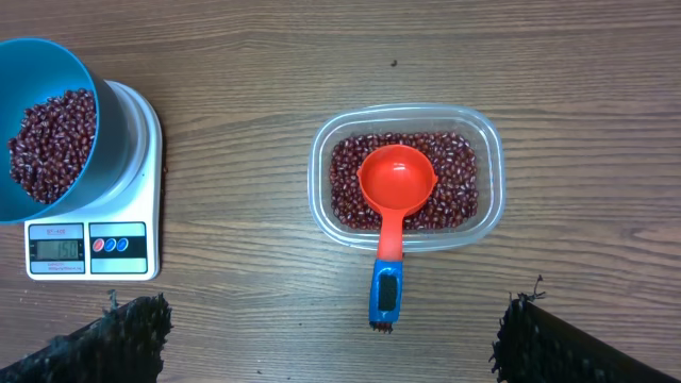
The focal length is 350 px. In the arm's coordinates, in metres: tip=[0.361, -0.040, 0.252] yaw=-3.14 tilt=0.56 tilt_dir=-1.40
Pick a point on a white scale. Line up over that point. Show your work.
White scale: pixel (93, 244)
Where the gripper would land: (365, 254)
Offset right in the picture ≈ -0.294 m
Offset up in the picture ≈ 0.006 m
Picture right, in the arm's axes = (cos(yaw), sin(yaw)) = (cos(-3.14), sin(-3.14)) = (-1.000, -0.002)
Picture up, in the arm's axes = (-sin(yaw), cos(yaw)) = (0.002, -1.000)
Move = offset right × picture right + offset up × picture up = -0.294 × (-1.000, -0.002) + 0.006 × (0.002, -1.000) = (0.294, -0.005) m
Goal = tip + move = (0.361, -0.040) + (0.294, -0.005) = (0.655, -0.045) m
Distance to move = √(0.294² + (-0.005)²) = 0.294 m
Lined up before moving (within 0.02 m)? 0.294 ≥ 0.02, so no
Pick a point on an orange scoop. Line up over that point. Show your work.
Orange scoop: pixel (396, 173)
Where the gripper would land: (365, 254)
Offset right in the picture ≈ 0.029 m
Offset up in the picture ≈ 0.075 m
Picture right, in the arm's axes = (cos(yaw), sin(yaw)) = (cos(-3.14), sin(-3.14)) = (-1.000, -0.002)
Picture up, in the arm's axes = (-sin(yaw), cos(yaw)) = (0.002, -1.000)
Move = offset right × picture right + offset up × picture up = 0.029 × (-1.000, -0.002) + 0.075 × (0.002, -1.000) = (-0.029, -0.075) m
Goal = tip + move = (0.361, -0.040) + (-0.029, -0.075) = (0.332, -0.115) m
Distance to move = √((-0.029)² + (-0.075)²) = 0.080 m
Lined up before moving (within 0.02 m)? 0.080 ≥ 0.02, so no
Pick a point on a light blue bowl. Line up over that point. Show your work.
Light blue bowl: pixel (44, 70)
Where the gripper would land: (365, 254)
Offset right in the picture ≈ -0.321 m
Offset up in the picture ≈ 0.181 m
Picture right, in the arm's axes = (cos(yaw), sin(yaw)) = (cos(-3.14), sin(-3.14)) = (-1.000, -0.002)
Picture up, in the arm's axes = (-sin(yaw), cos(yaw)) = (0.002, -1.000)
Move = offset right × picture right + offset up × picture up = -0.321 × (-1.000, -0.002) + 0.181 × (0.002, -1.000) = (0.321, -0.180) m
Goal = tip + move = (0.361, -0.040) + (0.321, -0.180) = (0.682, -0.220) m
Distance to move = √(0.321² + (-0.180)²) = 0.368 m
Lined up before moving (within 0.02 m)? 0.368 ≥ 0.02, so no
